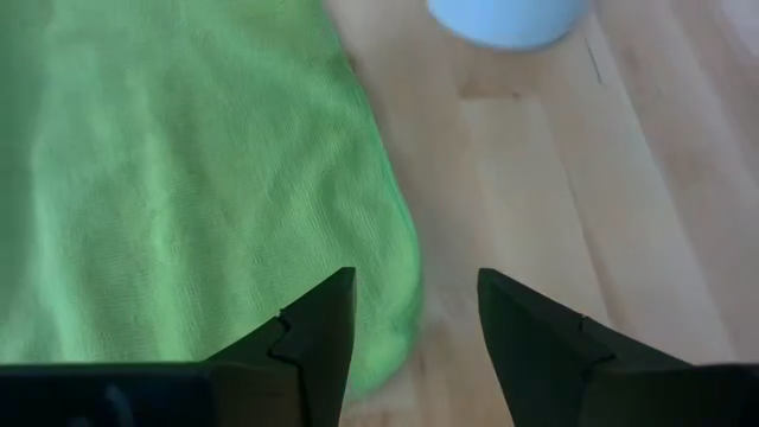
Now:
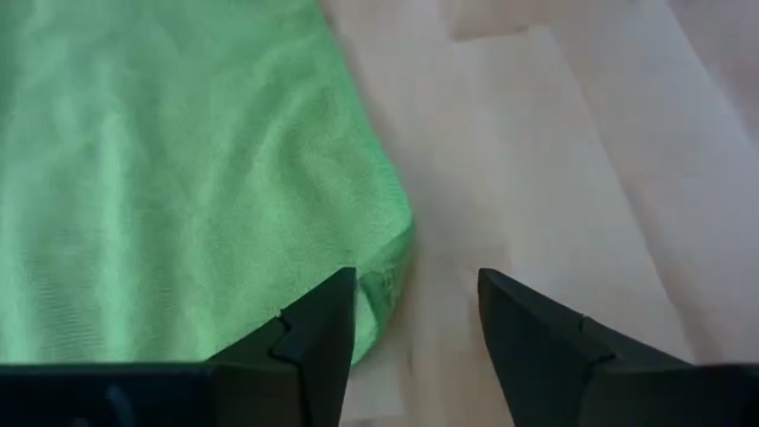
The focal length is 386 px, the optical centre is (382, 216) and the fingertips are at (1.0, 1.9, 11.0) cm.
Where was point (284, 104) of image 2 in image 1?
[319, 149]
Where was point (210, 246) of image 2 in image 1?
[254, 271]
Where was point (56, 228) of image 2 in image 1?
[105, 242]
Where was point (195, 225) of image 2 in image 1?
[239, 252]
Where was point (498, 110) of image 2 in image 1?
[495, 167]
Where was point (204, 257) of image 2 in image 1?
[249, 282]
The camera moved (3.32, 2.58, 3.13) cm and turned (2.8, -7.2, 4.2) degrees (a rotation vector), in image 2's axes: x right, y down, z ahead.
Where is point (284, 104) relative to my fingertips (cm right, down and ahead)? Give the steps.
Match in image 1: (319, 149)
Lens distortion: small
Without the rotation = (319, 149) rotated by (-2.8, 7.2, -4.2) degrees = (364, 172)
Parallax in x = 364 − 284 = 80 px
Pixels from centre = 364 − 382 = -18 px
Depth = (focal length × move right − pixels from centre × move ahead) ÷ parallax = (386 × 3.32 − (-18) × 3.13) ÷ 80 = (1281.52 − (-56.34)) ÷ 80 = 1337.86 ÷ 80 = 16.7 cm
Right of the camera = (x − centre x) × depth ÷ focal length = (284 − 382) × 16.7 ÷ 386 = -4.2 cm
Down from the camera = (y − centre y) × depth ÷ focal length = (104 − 216) × 16.7 ÷ 386 = -4.8 cm
From the fingertips = (right, down, depth) − fingertips = (-4.2, -4.8, 16.7) − (1.0, 1.9, 11.0) = (-5.2, -6.7, 5.7) cm
Between the fingers? no
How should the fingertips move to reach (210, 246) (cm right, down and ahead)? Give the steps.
Match in image 1: (254, 271)
Lens distortion: small
Without the rotation = (254, 271) rotated by (-2.8, 7.2, -4.2) degrees = (310, 296)
Parallax in x = 310 − 210 = 100 px
Pixels from centre = 310 − 382 = -72 px
Depth = (focal length × move right − pixels from centre × move ahead) ÷ parallax = (386 × 3.32 − (-72) × 3.13) ÷ 100 = (1281.52 − (-225.36)) ÷ 100 = 1506.88 ÷ 100 = 15.1 cm
Right of the camera = (x − centre x) × depth ÷ focal length = (210 − 382) × 15.1 ÷ 386 = -6.7 cm
Down from the camera = (y − centre y) × depth ÷ focal length = (246 − 216) × 15.1 ÷ 386 = 1.2 cm
From the fingertips = (right, down, depth) − fingertips = (-6.7, 1.2, 15.1) − (1.0, 1.9, 11.0) = (-7.7, -0.7, 4.1) cm
Between the fingers? no
